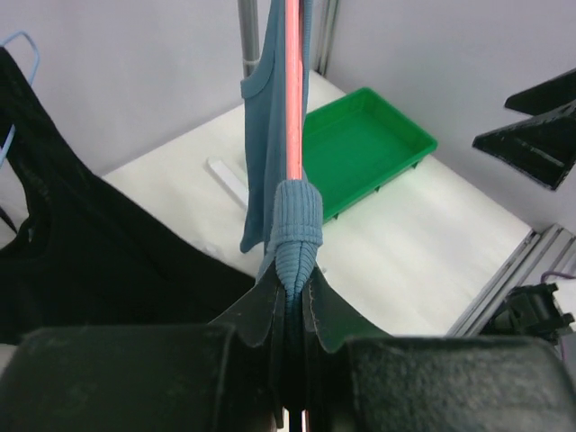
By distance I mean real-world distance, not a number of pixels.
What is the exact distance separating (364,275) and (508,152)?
1.344 feet

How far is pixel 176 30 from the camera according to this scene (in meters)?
0.668

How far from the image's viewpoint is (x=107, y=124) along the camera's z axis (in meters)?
0.700

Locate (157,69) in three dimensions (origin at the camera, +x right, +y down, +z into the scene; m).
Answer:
(-0.268, -0.293, 0.695)

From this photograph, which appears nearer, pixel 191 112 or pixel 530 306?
pixel 530 306

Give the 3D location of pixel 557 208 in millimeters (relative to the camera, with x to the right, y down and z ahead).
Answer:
(576, -18, 756)

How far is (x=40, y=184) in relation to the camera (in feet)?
1.175

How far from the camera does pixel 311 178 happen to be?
79.6cm

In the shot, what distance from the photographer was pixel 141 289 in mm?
469

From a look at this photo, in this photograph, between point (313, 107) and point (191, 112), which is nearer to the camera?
point (191, 112)

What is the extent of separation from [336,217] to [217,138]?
13.88 inches

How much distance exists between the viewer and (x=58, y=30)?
536 mm

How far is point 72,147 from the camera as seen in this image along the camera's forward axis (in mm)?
678

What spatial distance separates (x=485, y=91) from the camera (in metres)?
0.733

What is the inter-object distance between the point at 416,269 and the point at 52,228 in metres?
0.601

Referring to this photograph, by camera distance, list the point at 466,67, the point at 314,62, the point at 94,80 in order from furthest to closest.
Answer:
1. the point at 314,62
2. the point at 466,67
3. the point at 94,80

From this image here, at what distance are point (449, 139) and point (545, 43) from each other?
28.1 cm

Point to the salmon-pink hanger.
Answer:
(292, 90)
